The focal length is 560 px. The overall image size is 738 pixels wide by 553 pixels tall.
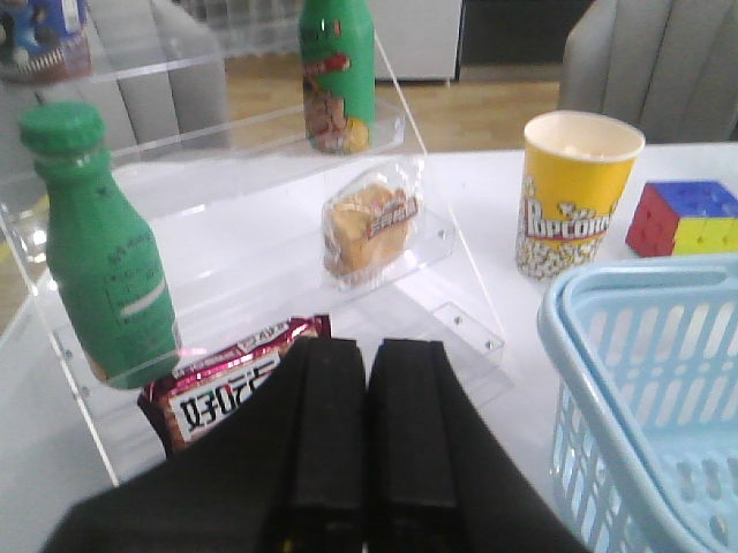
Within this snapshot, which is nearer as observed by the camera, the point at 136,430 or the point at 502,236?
the point at 136,430

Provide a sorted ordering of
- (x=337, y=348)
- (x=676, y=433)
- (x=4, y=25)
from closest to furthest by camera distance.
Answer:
(x=337, y=348) < (x=4, y=25) < (x=676, y=433)

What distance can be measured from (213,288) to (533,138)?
39.8 cm

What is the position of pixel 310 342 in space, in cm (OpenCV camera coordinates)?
(-1.2, 1.8, 11.1)

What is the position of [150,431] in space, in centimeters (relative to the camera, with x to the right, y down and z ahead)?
(-19.4, 16.0, 50.4)

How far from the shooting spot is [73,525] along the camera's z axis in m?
0.06

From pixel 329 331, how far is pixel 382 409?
353 millimetres

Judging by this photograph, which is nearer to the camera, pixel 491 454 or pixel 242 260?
pixel 491 454

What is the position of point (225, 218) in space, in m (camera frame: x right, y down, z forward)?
(-0.204, -0.046, 0.798)

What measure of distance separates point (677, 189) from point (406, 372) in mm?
671

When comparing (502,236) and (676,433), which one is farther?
(502,236)

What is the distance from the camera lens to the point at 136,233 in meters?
0.36

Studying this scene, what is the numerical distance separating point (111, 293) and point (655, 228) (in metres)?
0.58

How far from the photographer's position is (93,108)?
32.6cm

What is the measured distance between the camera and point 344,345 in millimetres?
111

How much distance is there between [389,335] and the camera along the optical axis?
1.986ft

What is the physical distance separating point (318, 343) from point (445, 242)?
1.464 ft

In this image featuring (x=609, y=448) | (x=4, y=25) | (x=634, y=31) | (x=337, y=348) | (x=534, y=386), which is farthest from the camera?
(x=634, y=31)

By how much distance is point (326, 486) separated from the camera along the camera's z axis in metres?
0.07

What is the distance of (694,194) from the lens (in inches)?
25.79

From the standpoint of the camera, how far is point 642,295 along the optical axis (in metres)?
0.39

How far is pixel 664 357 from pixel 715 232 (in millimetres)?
273

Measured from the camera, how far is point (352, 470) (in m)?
0.08
